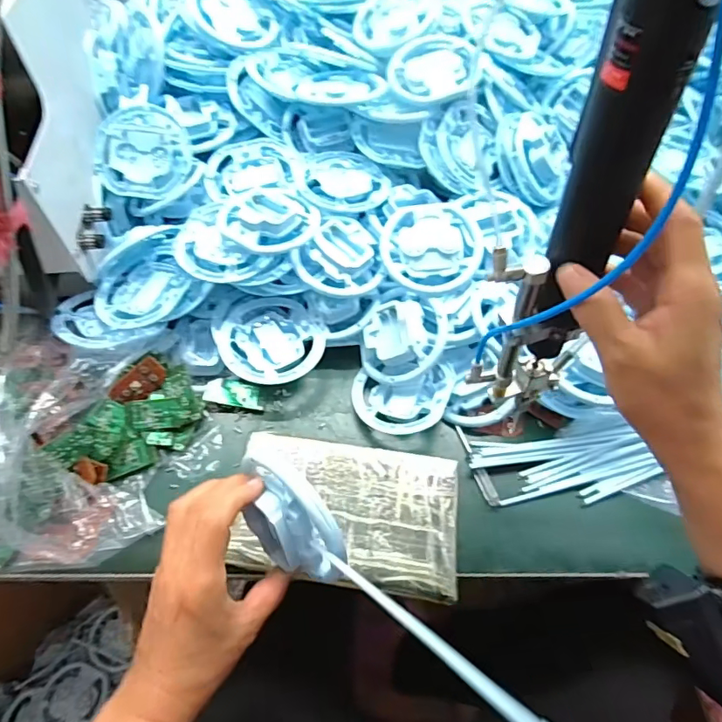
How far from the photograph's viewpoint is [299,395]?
0.55m

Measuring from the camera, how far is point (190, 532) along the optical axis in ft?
1.02

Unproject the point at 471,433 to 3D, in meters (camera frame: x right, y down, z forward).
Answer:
(0.116, 0.075, 0.516)

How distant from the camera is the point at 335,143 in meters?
0.59

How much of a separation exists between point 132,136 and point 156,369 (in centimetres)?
26.5

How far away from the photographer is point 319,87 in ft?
1.85

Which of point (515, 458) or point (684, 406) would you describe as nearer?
point (684, 406)

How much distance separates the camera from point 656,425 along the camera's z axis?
0.832 ft

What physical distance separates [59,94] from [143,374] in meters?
0.29

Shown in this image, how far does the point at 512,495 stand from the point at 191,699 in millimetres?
310

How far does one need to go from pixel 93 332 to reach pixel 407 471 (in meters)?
0.34

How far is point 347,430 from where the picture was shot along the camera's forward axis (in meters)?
0.52

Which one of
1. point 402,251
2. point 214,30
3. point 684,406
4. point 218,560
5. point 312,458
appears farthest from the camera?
point 214,30

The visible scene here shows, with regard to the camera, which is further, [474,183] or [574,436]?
[474,183]

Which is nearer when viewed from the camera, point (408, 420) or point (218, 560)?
point (218, 560)

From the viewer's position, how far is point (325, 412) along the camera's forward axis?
52.2cm

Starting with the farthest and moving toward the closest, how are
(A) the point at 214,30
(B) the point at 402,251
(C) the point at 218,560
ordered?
(A) the point at 214,30
(B) the point at 402,251
(C) the point at 218,560

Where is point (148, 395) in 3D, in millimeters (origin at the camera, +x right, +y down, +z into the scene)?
(-215, 34, 506)

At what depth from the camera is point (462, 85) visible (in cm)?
54.8

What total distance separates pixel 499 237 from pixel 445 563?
325 mm

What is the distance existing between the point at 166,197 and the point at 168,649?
45.2 centimetres

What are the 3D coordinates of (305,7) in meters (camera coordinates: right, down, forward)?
(-0.072, -0.455, 0.630)

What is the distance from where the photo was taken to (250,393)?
20.84 inches
